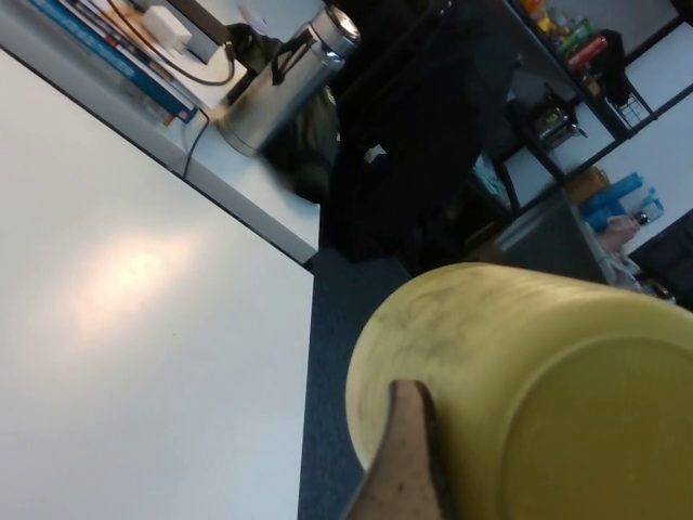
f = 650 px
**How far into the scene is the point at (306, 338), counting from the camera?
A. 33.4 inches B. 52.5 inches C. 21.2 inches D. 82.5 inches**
A

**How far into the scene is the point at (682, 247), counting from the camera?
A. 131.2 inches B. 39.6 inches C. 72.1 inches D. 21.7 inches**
A

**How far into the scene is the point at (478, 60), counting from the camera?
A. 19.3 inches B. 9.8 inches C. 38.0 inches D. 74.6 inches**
D

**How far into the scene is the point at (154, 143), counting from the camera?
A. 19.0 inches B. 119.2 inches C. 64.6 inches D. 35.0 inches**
D

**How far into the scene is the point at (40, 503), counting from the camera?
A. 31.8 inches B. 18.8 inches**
B

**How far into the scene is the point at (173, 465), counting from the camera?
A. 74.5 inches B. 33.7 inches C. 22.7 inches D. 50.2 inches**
C

